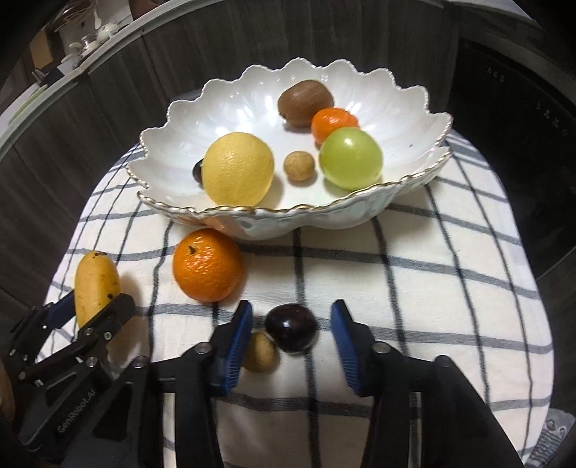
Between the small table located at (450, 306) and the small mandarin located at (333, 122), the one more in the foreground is the small table.
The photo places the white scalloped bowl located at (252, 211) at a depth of 3.5in.
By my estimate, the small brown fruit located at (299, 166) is 6.5in from the camera.
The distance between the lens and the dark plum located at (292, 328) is 4.4in.
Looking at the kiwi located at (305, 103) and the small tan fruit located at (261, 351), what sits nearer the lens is the small tan fruit.
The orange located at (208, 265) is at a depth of 4.8in.
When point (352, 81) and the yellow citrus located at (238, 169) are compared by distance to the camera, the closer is the yellow citrus located at (238, 169).
